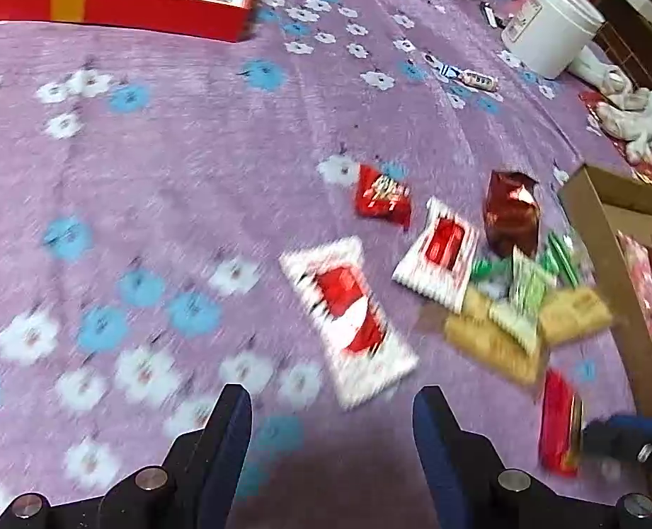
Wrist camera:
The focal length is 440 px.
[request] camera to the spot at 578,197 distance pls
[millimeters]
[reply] about 303 millimetres
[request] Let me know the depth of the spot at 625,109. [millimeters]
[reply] about 467 millimetres
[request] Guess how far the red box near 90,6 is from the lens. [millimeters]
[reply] about 224 millimetres
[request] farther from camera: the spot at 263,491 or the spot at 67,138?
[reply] the spot at 67,138
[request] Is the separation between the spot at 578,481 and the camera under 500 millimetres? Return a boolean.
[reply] true
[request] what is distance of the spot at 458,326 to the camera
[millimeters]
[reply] about 213 millimetres
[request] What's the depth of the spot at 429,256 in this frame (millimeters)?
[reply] about 225 millimetres
